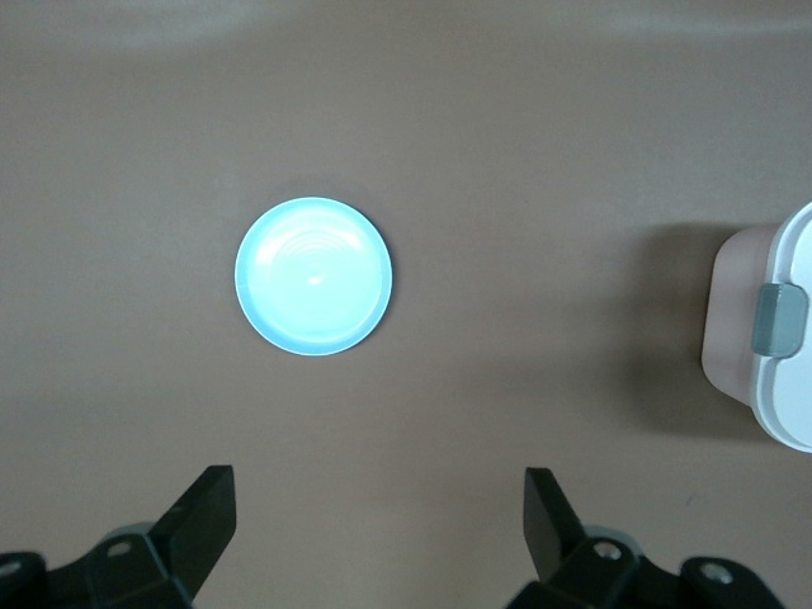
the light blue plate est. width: 7 inches
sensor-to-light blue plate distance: 23 inches
